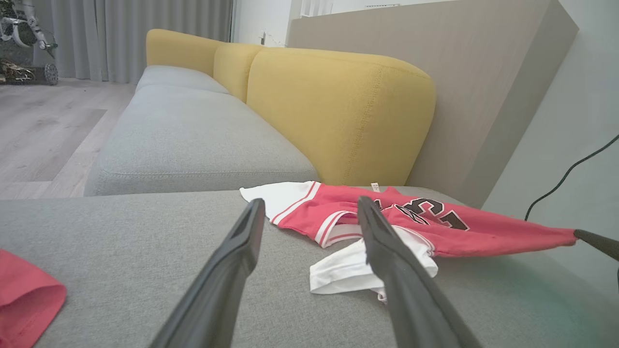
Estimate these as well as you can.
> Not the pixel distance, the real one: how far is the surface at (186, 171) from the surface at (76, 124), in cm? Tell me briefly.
The Euclidean distance from the surface at (186, 171) to the surface at (76, 124) measures 153.6cm.
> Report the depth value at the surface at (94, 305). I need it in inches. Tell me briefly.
From where the picture was taken, the surface at (94, 305) is about 7.5in away.
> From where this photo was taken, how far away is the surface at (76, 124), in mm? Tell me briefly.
From the viewpoint of this photo, the surface at (76, 124) is 1425mm away.
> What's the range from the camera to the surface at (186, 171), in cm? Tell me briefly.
The depth of the surface at (186, 171) is 52.9cm.
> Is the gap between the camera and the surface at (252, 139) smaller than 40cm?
no
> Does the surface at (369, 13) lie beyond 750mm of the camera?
yes
